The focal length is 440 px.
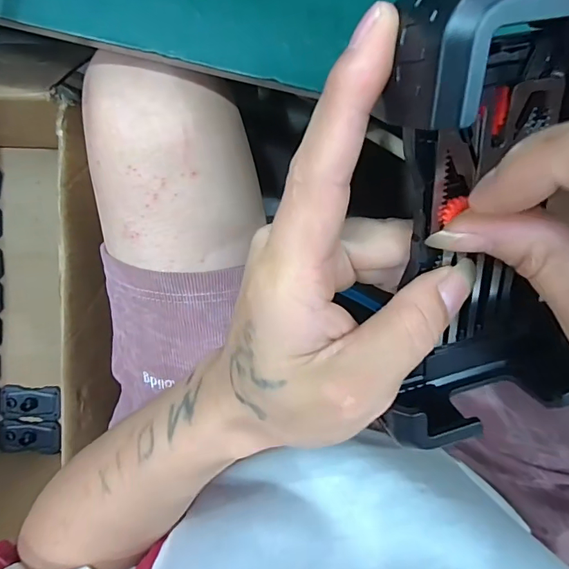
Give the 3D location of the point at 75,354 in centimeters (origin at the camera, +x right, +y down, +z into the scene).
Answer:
(-20.9, 6.7, 42.9)

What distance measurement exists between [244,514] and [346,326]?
201 mm

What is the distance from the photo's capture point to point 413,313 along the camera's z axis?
0.15 meters

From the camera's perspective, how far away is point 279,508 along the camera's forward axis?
305 mm

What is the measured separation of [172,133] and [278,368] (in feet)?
0.57

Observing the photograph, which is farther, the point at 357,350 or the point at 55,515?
the point at 55,515

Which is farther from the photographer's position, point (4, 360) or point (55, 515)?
point (4, 360)

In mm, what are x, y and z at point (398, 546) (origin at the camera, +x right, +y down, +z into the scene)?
(65, 150, 281)

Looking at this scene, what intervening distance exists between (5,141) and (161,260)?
0.53 meters

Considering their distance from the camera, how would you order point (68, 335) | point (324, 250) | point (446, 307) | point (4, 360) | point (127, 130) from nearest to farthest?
point (324, 250) < point (446, 307) < point (127, 130) < point (68, 335) < point (4, 360)

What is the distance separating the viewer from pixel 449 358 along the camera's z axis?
0.19 meters

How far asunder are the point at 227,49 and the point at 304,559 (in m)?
0.29

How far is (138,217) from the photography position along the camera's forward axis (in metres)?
0.27

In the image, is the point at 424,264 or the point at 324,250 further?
the point at 424,264

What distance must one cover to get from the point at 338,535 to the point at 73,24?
1.096 feet

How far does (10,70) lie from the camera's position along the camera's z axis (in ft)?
1.31

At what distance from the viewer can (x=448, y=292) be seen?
0.504 feet

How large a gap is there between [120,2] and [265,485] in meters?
0.31

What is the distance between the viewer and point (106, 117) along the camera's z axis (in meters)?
0.25

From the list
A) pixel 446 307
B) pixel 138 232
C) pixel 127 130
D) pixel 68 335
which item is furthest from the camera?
pixel 68 335

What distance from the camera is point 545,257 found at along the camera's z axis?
132 mm

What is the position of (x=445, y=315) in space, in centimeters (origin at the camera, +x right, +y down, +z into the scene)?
(5.3, 0.9, 15.2)

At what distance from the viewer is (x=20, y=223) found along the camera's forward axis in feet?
2.49
